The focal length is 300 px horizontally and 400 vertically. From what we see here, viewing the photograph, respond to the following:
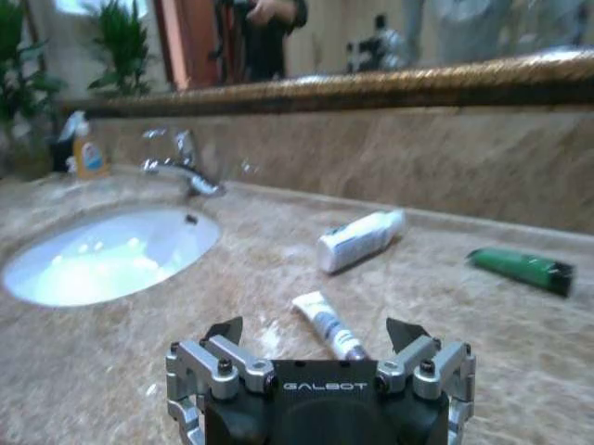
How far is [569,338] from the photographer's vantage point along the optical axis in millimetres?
276

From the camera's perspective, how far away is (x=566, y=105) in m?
0.383

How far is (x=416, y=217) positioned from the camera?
505 millimetres

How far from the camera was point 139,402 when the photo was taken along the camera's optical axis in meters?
0.258

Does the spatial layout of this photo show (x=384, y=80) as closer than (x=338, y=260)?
No

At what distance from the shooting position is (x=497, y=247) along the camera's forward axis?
1.344 ft

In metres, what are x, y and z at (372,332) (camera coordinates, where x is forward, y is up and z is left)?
(0.306, -0.079, -0.072)

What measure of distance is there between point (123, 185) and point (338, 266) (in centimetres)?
73.1

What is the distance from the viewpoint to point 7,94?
41.58 inches

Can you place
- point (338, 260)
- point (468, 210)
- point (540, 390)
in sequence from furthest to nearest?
point (468, 210), point (338, 260), point (540, 390)

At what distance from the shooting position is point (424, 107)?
47.6 cm

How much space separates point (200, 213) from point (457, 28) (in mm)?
1027

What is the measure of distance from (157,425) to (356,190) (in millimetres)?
438

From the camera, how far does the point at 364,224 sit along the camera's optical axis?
1.349 feet

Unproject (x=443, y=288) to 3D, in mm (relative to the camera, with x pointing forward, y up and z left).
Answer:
(351, -52, -165)

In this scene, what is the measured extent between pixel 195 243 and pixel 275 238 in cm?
14.9

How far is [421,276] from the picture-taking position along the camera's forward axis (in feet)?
1.222

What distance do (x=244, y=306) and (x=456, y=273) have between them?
0.855 feet

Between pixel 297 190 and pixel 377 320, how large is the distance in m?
0.371

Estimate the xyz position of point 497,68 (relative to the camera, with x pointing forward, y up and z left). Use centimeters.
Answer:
(40.5, 16.4, -26.5)

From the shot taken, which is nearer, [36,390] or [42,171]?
[36,390]

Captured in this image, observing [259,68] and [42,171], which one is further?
[259,68]

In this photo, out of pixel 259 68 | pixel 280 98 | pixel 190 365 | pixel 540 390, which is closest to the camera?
pixel 190 365
